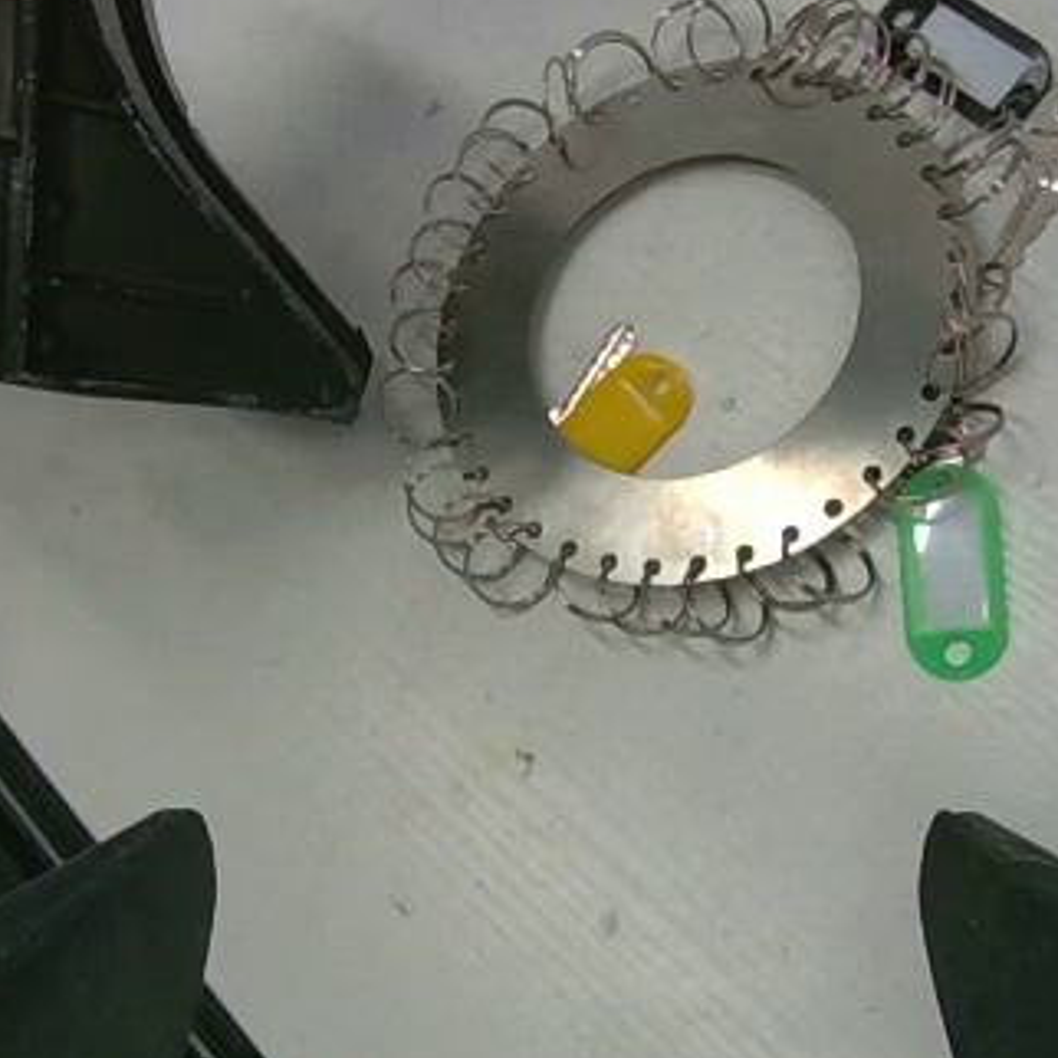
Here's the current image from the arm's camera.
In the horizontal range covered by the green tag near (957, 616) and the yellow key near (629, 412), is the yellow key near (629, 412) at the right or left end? left
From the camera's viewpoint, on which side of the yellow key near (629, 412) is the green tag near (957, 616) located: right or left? right
